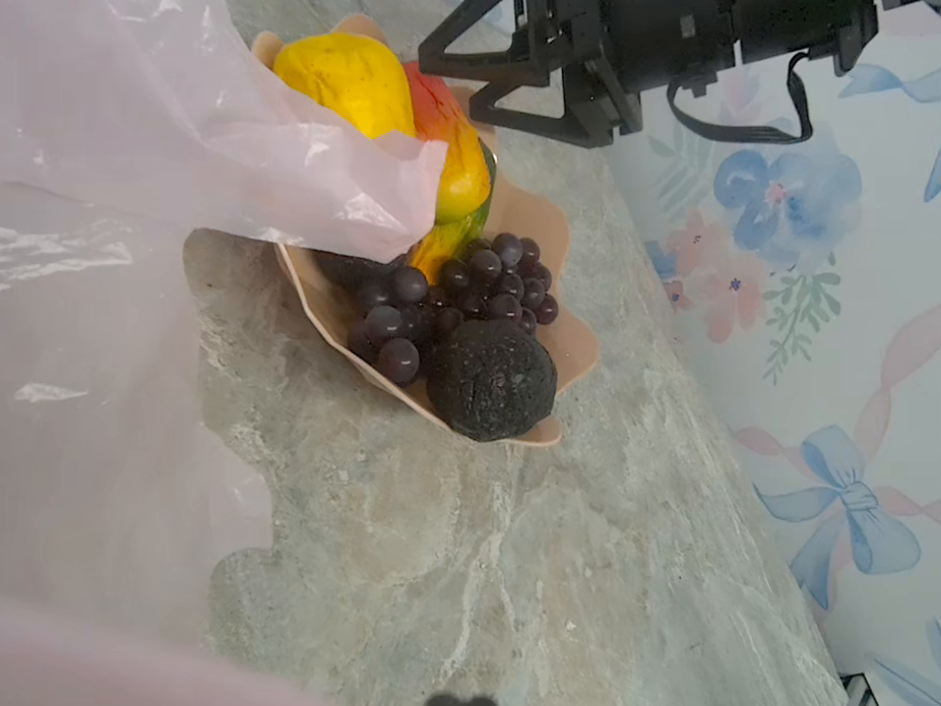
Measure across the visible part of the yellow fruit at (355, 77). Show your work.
True size ≈ 6.3 cm
Edges: (297, 40), (411, 113)
Size in pixels = sqrt((411 - 297)^2 + (113 - 40)^2) = 135 px
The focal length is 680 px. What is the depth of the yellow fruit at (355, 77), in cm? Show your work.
Distance from the camera = focal length * true size / size in pixels = 680 * 6.3 / 135 = 31.7 cm
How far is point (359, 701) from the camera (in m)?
0.294
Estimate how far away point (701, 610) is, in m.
0.531
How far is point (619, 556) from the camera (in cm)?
48.4
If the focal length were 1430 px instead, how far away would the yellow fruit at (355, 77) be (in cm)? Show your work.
Distance from the camera = focal length * true size / size in pixels = 1430 * 6.3 / 135 = 66.7 cm
